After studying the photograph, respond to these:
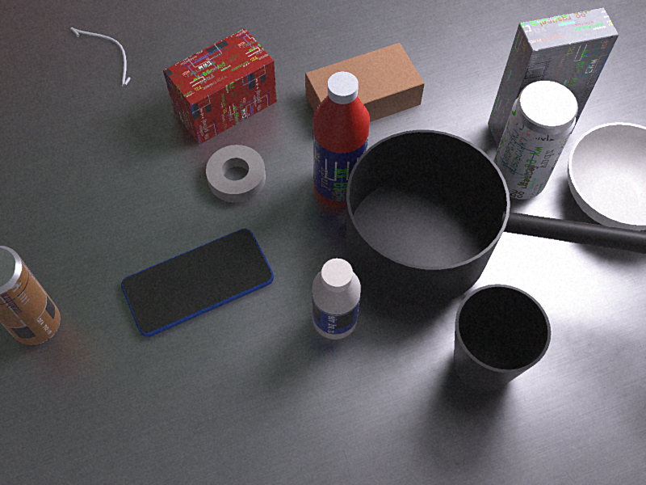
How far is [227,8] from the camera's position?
106.9cm

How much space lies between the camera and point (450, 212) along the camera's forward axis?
0.916m

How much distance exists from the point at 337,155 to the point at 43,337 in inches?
14.35

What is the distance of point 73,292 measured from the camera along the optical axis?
2.856ft

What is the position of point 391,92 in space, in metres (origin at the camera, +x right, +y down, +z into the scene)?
(0.082, -0.180, 0.949)

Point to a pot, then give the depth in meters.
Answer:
(442, 217), 0.913 meters

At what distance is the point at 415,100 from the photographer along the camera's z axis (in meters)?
0.981

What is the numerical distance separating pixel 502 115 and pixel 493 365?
0.297 m

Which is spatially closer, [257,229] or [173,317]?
[173,317]

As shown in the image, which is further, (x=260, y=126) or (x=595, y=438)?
(x=260, y=126)

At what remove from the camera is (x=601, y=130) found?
91.6cm

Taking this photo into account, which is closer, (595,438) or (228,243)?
(595,438)

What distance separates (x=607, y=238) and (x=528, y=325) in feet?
0.381

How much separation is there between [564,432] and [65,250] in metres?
0.575

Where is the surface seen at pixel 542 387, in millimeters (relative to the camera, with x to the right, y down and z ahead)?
(229, 151, 822)

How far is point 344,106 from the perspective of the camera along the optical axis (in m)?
0.782

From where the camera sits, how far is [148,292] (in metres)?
0.862

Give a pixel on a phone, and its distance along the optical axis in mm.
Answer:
(196, 282), 868 mm

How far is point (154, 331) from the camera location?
841 millimetres
